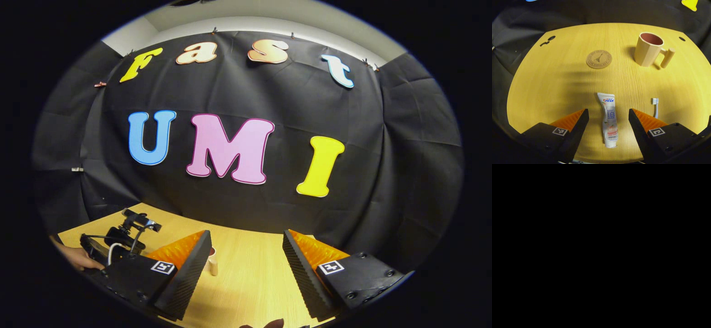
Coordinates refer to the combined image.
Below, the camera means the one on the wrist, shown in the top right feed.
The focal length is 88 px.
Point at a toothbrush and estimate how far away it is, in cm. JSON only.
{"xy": [656, 111], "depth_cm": 19.3}
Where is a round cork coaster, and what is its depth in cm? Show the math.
Location: (599, 59)
Edge pixels: (586, 59), (611, 59)
Size in pixels = 611 - 586 = 25 px
Actual size ≈ 9.2 cm
Distance = focal length * actual size / size in pixels = 88 * 9.2 / 25 = 32.4 cm
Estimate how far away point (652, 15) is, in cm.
38.1
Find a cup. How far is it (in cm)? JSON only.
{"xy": [649, 49], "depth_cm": 22.4}
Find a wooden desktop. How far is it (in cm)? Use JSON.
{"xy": [549, 86], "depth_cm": 24.2}
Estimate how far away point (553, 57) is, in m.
0.32
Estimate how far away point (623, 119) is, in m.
0.19
